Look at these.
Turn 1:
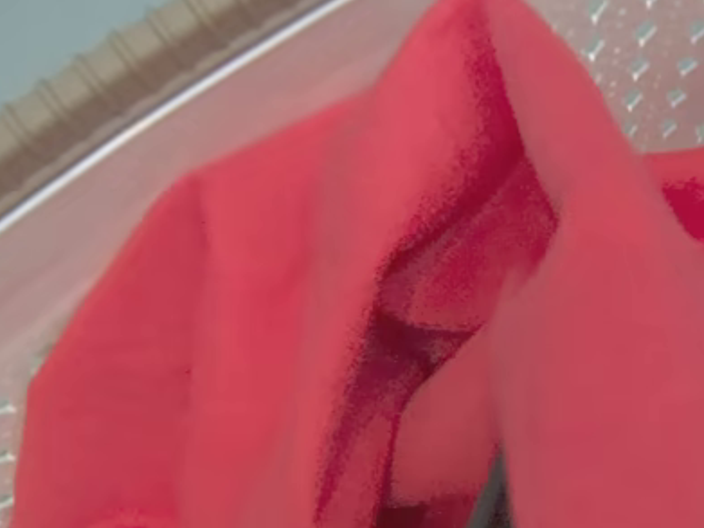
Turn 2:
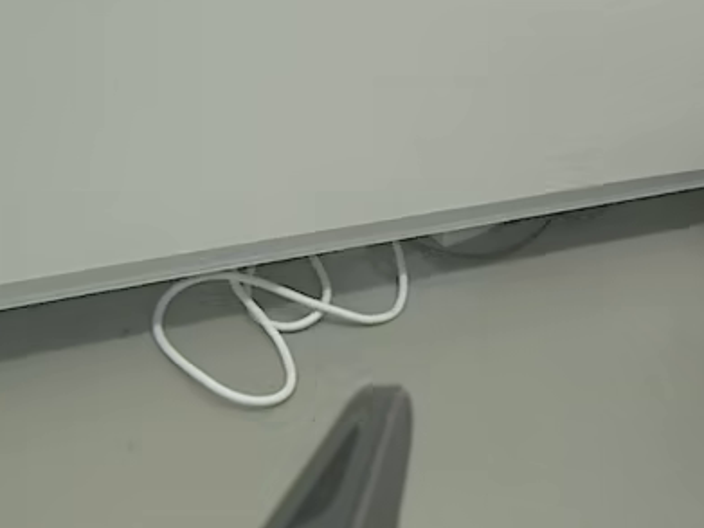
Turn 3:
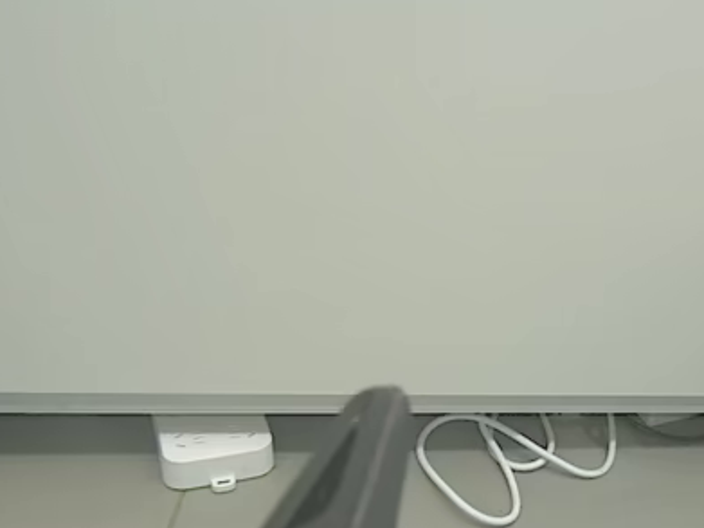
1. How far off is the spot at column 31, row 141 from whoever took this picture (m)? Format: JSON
{"result_m": 0.709}
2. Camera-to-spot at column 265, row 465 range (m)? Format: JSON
{"result_m": 0.829}
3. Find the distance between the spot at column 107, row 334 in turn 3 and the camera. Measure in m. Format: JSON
{"result_m": 0.784}
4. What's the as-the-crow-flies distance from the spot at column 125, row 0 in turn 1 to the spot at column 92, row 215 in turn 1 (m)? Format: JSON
{"result_m": 0.176}
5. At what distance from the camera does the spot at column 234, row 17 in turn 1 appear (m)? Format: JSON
{"result_m": 0.162}
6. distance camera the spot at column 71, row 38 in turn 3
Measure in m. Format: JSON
{"result_m": 0.672}
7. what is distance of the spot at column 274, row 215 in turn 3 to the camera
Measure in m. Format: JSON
{"result_m": 0.726}
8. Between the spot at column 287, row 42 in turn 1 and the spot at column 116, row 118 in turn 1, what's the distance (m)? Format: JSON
{"result_m": 0.032}
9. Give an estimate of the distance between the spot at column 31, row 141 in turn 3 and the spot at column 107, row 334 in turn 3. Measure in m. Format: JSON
{"result_m": 0.163}
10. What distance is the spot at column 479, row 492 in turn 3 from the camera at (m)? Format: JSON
{"result_m": 0.797}
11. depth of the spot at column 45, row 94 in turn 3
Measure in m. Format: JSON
{"result_m": 0.693}
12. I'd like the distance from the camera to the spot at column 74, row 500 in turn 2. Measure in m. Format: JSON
{"result_m": 0.614}
